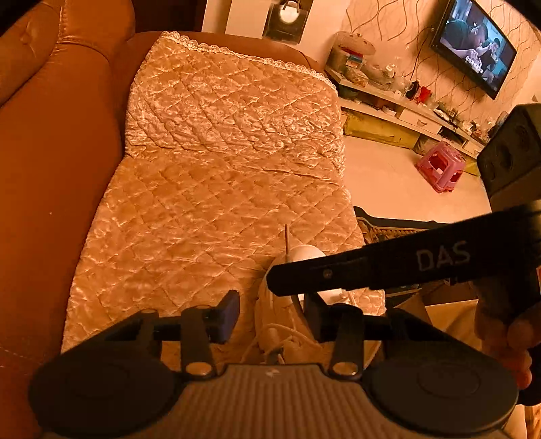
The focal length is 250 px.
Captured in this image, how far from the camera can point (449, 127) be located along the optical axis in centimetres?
156.0

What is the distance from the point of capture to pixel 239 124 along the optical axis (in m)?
0.510

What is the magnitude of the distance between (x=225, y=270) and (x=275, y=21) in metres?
1.539

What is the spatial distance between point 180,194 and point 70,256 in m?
0.234

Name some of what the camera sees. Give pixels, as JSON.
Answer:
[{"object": "white shoe", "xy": [304, 257]}]

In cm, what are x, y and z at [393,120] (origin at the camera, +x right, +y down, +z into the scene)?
(86.2, -81.1, 149.4)

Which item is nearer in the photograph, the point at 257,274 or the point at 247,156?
the point at 257,274

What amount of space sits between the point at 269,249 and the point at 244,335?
14.3cm

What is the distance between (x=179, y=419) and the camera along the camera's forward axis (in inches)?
1.61

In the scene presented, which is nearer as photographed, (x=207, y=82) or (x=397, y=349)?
(x=397, y=349)

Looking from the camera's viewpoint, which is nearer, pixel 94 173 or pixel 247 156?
pixel 94 173

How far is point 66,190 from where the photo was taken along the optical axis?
1.092ft

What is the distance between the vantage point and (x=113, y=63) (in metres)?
0.393

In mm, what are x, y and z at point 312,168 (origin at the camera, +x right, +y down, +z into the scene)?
(93, -152, 552)

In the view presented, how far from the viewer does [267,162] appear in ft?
1.720

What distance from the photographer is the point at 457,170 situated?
1.385 meters

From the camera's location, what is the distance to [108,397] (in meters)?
0.041

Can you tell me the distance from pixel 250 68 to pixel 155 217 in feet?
1.339
